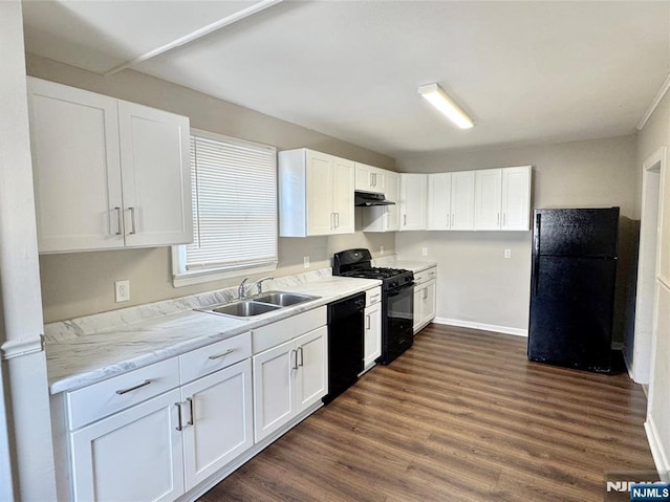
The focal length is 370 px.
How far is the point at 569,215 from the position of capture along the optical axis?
3.75 meters

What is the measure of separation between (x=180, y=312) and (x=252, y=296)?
65 cm

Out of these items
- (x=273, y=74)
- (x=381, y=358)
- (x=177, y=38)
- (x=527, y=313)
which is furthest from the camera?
(x=527, y=313)

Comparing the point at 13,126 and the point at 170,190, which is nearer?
the point at 13,126

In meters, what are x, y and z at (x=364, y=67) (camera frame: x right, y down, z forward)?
(0.18, -1.13, 2.29)

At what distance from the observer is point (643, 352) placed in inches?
132

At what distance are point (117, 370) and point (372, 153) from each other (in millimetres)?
4174

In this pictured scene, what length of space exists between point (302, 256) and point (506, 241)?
2.83 m

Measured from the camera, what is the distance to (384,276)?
159 inches

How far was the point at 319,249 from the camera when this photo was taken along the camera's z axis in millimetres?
4027

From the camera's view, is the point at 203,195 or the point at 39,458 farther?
the point at 203,195

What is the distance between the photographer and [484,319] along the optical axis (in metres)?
5.13

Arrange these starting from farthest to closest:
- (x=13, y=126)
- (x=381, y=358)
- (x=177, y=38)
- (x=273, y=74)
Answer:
(x=381, y=358) > (x=273, y=74) > (x=177, y=38) > (x=13, y=126)

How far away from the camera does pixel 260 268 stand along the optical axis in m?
3.28

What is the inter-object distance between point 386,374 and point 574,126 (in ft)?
10.2

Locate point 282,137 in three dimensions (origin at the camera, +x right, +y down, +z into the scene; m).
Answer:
(-0.49, -1.06, 3.48)

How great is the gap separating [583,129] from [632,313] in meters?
1.95

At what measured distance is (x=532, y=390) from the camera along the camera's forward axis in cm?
336

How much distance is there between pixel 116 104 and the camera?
189 centimetres

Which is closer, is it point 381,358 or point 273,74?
point 273,74

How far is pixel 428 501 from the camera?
6.71 ft

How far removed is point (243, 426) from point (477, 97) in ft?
9.41

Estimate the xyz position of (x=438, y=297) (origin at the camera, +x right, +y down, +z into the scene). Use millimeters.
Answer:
(1529, 680, 5475)
